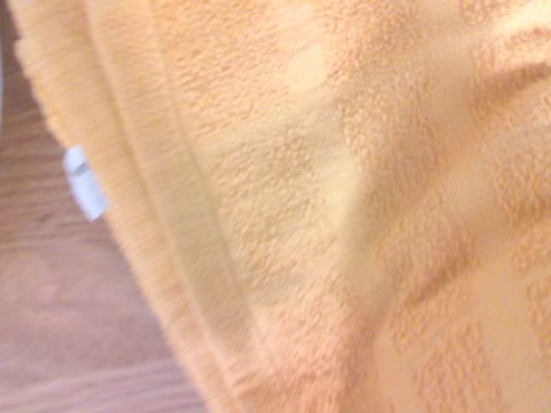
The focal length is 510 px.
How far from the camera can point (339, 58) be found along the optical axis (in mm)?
154

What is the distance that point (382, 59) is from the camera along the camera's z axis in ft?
0.508

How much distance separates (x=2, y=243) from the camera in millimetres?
171

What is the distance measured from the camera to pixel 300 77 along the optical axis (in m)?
0.154

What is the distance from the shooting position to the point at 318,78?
0.504ft
